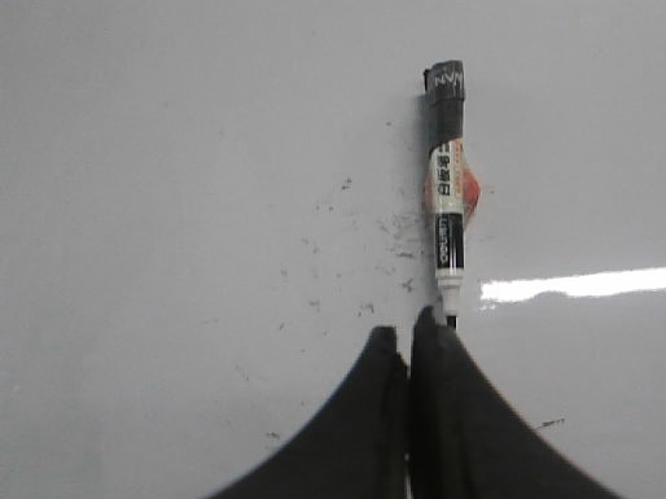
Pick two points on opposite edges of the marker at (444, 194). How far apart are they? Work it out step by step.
Physical span ≈ 1.9 cm
Opposite edges: (426, 194), (463, 194)
Apparent span = 463 - 426 = 37 px
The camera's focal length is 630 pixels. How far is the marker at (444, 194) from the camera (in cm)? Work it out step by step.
Distance from the camera = focal length × physical span / apparent span = 630 × 1.9 / 37 = 32.4 cm
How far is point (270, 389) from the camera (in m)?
0.334
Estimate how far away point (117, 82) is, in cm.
36.4
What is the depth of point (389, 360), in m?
0.106
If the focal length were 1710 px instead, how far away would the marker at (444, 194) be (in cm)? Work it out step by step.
Distance from the camera = focal length × physical span / apparent span = 1710 × 1.9 / 37 = 87.8 cm
